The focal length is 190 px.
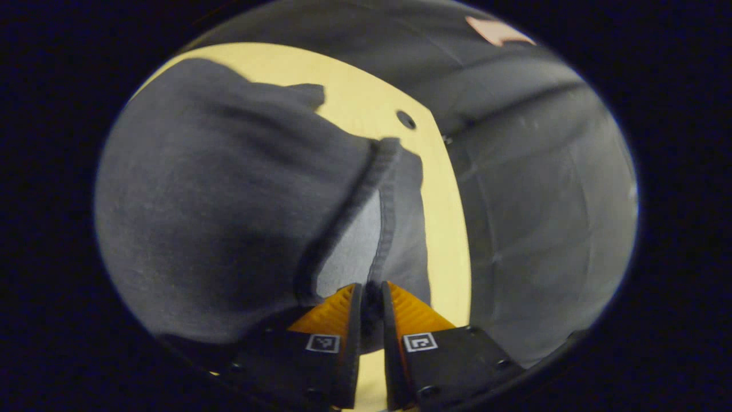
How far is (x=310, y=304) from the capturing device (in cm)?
9.7

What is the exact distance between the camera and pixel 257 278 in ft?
0.274

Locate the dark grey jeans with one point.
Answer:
(217, 200)

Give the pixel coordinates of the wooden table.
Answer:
(357, 97)
